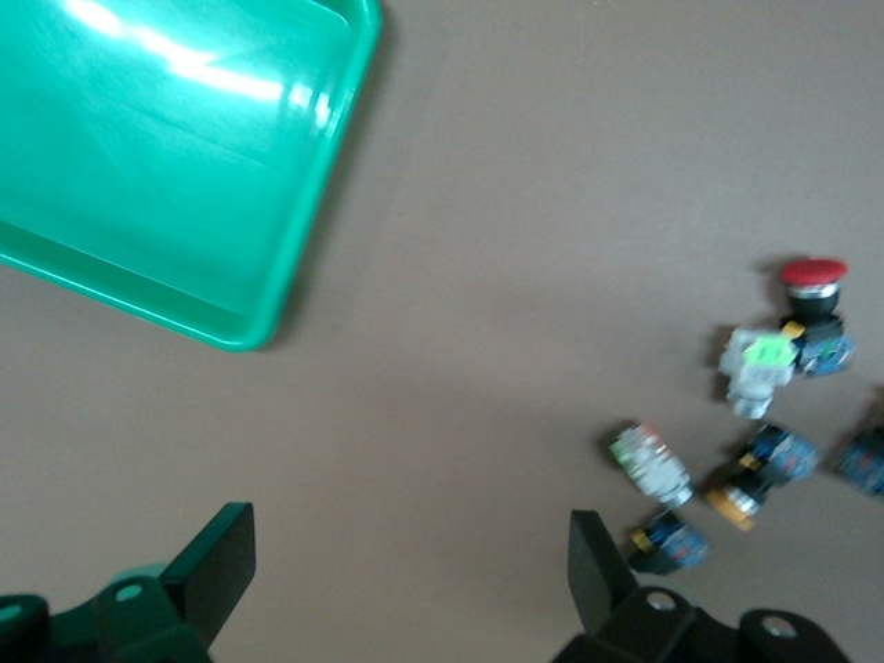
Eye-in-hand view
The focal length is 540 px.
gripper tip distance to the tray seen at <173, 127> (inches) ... 12.8
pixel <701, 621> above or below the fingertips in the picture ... below
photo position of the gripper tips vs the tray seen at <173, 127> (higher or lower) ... lower
